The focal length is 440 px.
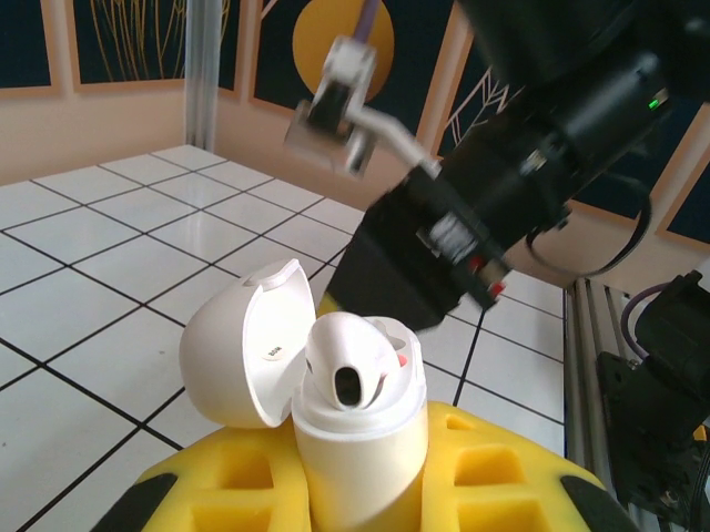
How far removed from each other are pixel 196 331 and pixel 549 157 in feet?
0.59

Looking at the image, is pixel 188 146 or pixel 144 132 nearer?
pixel 144 132

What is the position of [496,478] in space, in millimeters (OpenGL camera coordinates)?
(23, -34, -70)

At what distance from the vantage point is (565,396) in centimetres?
43.9

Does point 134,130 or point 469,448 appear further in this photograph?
point 134,130

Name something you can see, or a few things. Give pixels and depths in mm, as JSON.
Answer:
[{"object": "open charging case", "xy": [362, 432], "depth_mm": 59}]

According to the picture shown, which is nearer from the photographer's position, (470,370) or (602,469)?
(602,469)

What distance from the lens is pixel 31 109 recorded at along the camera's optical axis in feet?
1.84

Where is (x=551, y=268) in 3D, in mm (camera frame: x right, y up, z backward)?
(322, 0, -708)

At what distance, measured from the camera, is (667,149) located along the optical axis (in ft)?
1.93

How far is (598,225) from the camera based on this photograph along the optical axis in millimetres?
659

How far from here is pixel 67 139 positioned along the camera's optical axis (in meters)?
0.62

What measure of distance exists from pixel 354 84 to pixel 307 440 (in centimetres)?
17.5

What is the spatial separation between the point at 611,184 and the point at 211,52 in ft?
2.27

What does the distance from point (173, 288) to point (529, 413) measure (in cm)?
37.0

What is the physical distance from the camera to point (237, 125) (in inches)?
32.56

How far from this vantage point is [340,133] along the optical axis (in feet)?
0.68

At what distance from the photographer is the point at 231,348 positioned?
0.06 metres
